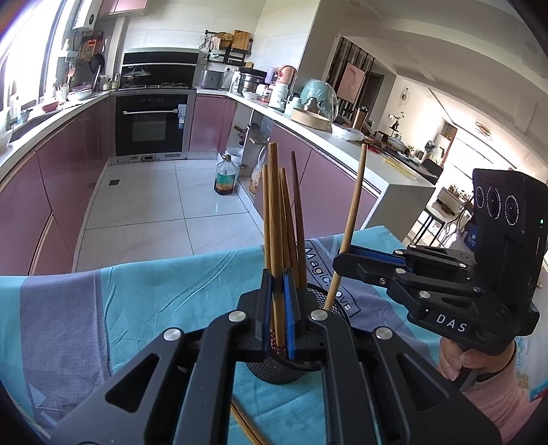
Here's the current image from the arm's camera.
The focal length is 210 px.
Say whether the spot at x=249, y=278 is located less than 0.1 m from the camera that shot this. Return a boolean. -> False
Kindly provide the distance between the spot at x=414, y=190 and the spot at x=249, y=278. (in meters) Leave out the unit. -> 0.82
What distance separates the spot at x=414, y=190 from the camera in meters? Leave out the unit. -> 0.76
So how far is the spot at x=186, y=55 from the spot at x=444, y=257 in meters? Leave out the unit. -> 2.65
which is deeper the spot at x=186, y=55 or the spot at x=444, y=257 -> spot at x=186, y=55
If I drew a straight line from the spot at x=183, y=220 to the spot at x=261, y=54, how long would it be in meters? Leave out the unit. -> 1.94
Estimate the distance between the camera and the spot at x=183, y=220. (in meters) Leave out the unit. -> 1.40
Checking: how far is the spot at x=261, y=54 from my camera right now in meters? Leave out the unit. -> 1.78
